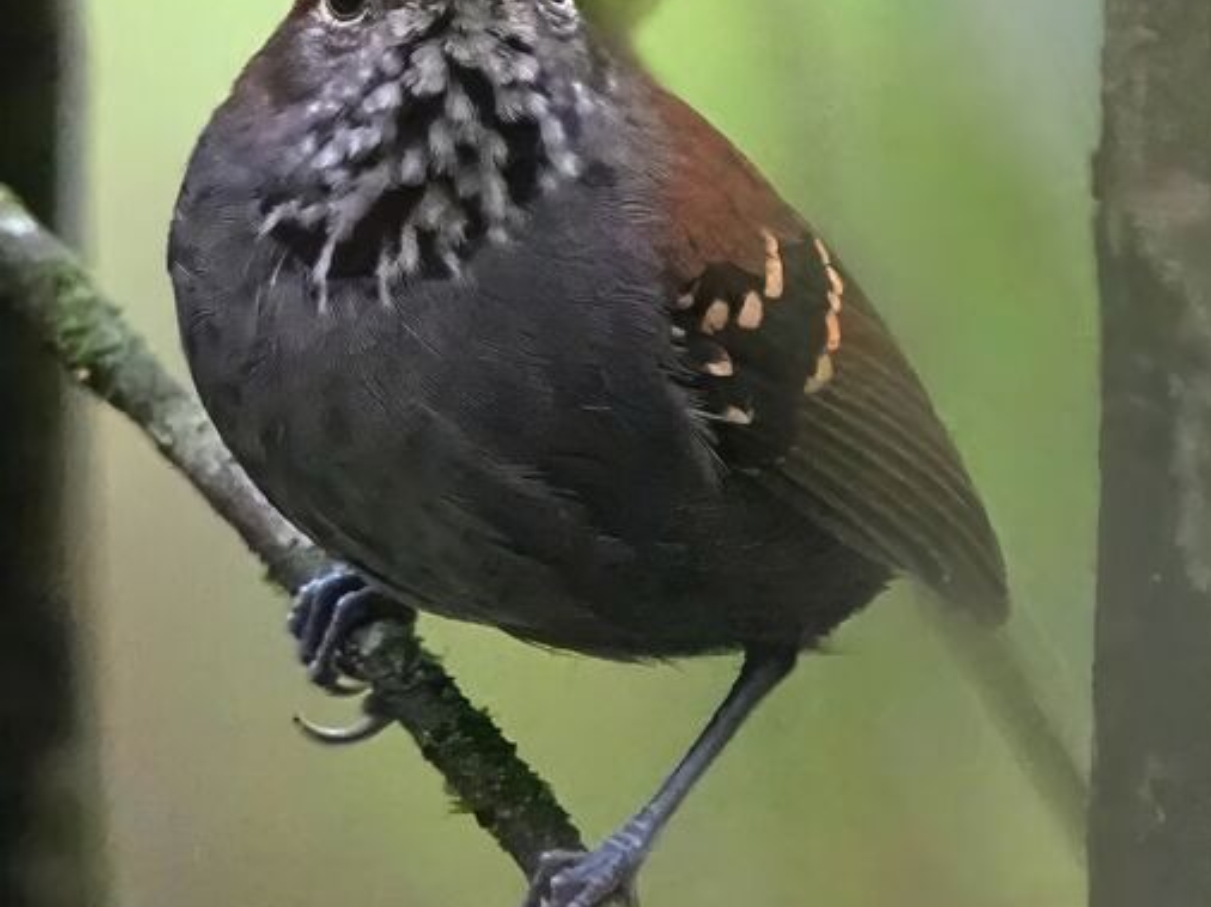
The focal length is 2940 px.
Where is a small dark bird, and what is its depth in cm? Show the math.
Pixel: (544, 343)
Endpoints: (285, 20), (795, 659)
Size in the image = √((795 - 285)² + (659 - 20)²) = 818 px
True size ≈ 6.3 cm
Distance = focal length · true size / size in the image = 2940 · 6.3 / 818 = 22.6 cm
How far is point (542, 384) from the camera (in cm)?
22.3
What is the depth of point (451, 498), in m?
0.222
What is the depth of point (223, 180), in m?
0.231
